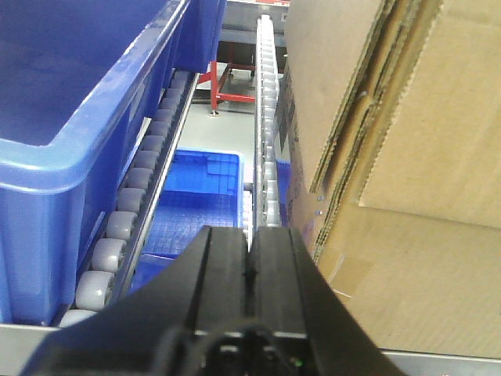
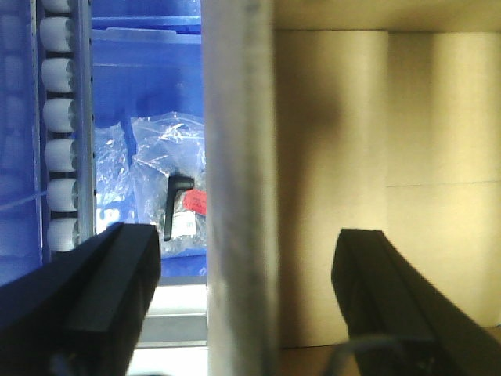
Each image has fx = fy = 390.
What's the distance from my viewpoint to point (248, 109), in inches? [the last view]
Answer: 2.5
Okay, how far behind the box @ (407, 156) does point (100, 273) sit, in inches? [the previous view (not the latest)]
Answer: 5.4
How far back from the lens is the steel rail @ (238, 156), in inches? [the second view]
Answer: 2.6
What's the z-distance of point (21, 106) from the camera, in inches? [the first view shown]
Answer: 18.3
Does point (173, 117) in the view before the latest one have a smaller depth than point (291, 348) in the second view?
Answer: No.
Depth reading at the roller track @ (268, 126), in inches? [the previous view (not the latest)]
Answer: 23.2
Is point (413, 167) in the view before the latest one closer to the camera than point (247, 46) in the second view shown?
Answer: No.
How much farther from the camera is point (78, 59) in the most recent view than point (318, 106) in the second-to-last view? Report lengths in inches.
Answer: 3.3
